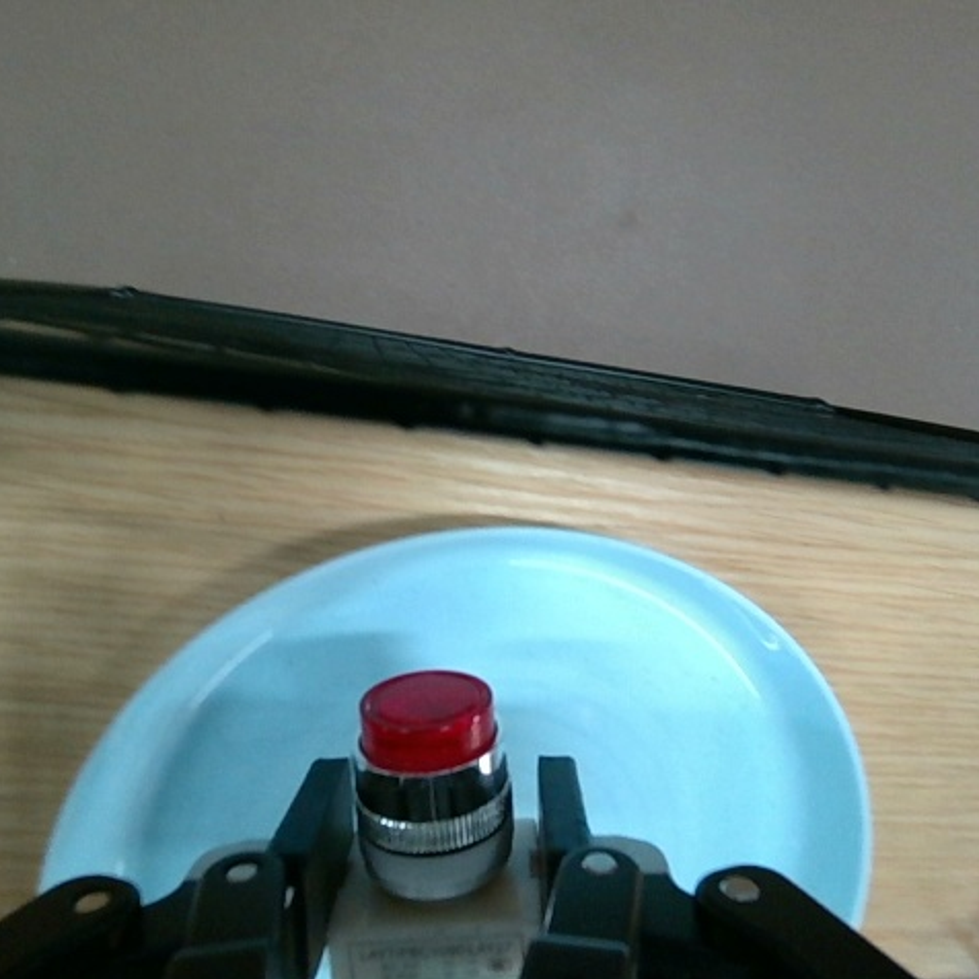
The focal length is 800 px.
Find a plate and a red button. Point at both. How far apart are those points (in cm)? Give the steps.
Plate: pixel (626, 663), depth ≈ 17.7 cm
Red button: pixel (426, 720), depth ≈ 13.1 cm
Offset across the image ≈ 4.1 cm
Depth offset = 17.7 - 13.1 = 4.6 cm
Total distance = √(offset across the image² + depth offset²) = √(4.1² + 4.6²) = 6.2 cm
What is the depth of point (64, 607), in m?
0.160
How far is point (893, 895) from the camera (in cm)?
21.3
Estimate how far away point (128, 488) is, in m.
0.157
